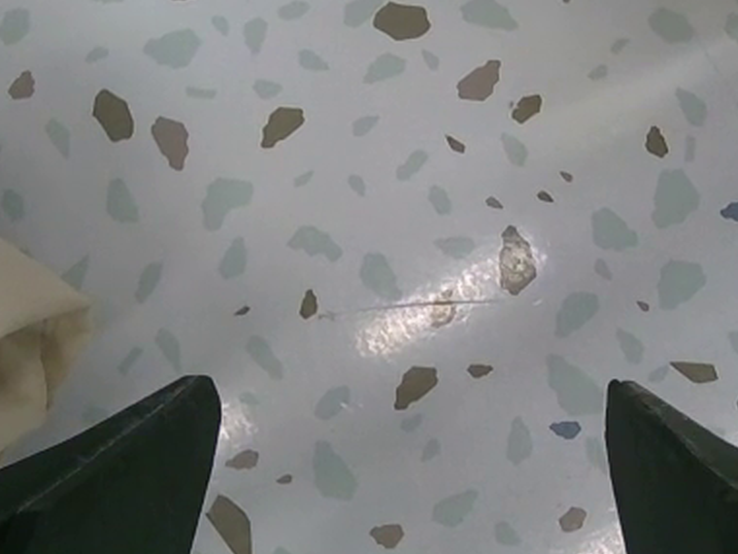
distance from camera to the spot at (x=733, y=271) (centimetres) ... 28
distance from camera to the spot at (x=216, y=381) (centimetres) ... 27
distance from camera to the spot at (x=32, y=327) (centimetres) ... 18
